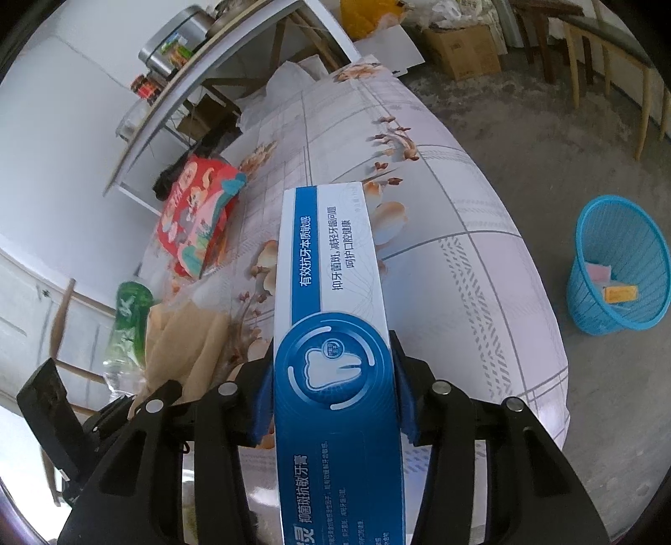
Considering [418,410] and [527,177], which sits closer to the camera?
[418,410]

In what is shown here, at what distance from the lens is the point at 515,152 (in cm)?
62.2

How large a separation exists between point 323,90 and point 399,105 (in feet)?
0.614

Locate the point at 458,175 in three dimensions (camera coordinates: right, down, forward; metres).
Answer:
(0.095, -0.077, 0.168)

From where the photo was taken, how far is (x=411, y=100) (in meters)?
0.248

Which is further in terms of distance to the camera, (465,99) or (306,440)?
(465,99)

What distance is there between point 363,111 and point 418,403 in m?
0.288

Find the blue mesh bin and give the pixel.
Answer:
(620, 268)

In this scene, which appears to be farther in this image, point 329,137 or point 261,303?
point 329,137

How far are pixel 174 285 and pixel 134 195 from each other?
3.509ft

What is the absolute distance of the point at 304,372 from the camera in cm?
9.3

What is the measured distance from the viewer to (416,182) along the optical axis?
0.170 m

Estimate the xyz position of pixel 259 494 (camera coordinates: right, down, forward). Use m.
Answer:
(-0.051, 0.153, 0.129)

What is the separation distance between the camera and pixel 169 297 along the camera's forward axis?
332 millimetres

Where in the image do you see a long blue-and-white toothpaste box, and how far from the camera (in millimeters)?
[331,293], 108 millimeters

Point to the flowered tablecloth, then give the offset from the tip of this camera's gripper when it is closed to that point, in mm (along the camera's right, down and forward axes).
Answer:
(461, 272), offset (70, -39, 1)

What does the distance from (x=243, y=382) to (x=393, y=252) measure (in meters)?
0.112

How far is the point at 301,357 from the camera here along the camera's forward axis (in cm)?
9.5

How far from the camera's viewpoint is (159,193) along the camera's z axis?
3.497 feet

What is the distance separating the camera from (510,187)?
1.968ft
